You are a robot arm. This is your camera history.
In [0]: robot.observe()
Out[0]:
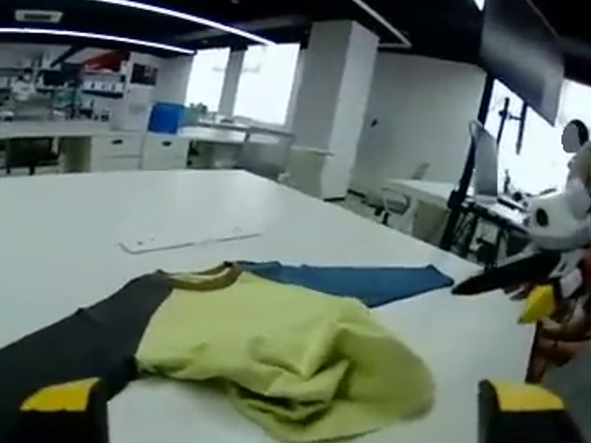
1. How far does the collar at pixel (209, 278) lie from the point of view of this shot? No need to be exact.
Around 49 cm.
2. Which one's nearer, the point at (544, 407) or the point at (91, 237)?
The point at (544, 407).
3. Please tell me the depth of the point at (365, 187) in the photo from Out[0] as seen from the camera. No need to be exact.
Around 569 cm.
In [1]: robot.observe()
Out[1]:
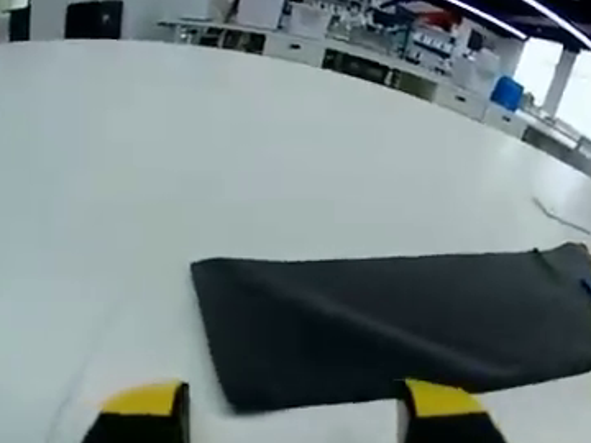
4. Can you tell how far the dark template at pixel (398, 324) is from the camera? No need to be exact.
Around 18 cm.
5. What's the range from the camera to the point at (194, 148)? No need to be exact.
Around 31 cm.
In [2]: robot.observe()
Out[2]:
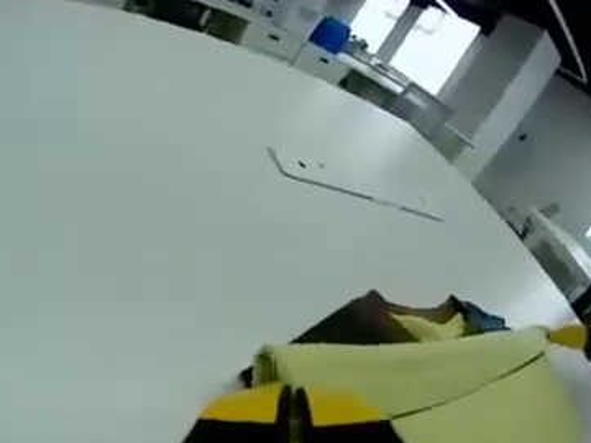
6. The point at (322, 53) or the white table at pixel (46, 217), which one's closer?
The white table at pixel (46, 217).
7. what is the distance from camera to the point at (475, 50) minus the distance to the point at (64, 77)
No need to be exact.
Around 446 cm.
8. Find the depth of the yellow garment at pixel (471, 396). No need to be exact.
Around 20 cm.
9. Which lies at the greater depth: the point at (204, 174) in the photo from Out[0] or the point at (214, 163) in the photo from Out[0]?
The point at (214, 163) in the photo from Out[0].
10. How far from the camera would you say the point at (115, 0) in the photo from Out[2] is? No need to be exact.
Around 149 cm.
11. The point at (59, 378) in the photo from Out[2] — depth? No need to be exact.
Around 11 cm.
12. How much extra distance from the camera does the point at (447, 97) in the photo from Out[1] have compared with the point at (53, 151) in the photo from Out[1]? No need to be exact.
Around 189 cm.
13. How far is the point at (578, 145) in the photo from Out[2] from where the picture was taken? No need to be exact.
Around 369 cm.
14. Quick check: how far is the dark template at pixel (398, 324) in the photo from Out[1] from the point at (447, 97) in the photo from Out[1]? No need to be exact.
Around 240 cm.
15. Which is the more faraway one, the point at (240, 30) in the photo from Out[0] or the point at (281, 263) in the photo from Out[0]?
The point at (240, 30) in the photo from Out[0].
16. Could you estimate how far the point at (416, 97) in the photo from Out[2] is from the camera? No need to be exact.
Around 258 cm.
